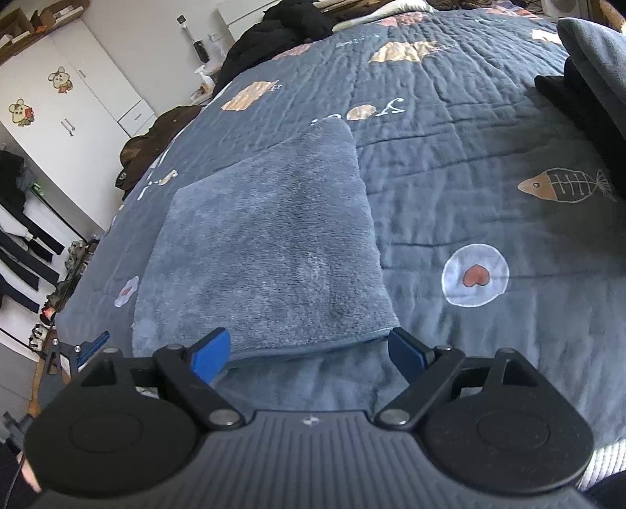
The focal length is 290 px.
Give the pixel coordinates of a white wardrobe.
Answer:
[58,114]

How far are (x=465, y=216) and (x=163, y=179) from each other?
0.753m

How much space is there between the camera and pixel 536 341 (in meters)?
0.175

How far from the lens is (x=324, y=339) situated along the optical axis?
0.711 feet

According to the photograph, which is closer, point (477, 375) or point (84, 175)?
point (477, 375)

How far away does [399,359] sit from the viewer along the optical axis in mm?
110

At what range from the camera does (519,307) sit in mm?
198

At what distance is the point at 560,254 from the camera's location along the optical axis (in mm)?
197

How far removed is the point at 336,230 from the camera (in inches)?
10.19

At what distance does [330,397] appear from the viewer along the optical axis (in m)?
0.233

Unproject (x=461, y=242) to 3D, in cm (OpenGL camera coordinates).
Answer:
(15.0, 2.0, -26.1)

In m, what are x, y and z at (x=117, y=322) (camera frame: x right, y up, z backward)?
(-0.351, -0.107, -0.433)

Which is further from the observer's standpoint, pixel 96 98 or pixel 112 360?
pixel 96 98

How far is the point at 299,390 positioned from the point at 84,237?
8.033 feet

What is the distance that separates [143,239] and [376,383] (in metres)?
0.569

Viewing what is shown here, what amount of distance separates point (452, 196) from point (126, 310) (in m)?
0.534

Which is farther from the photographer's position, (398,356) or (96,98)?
(96,98)

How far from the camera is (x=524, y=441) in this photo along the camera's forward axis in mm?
41
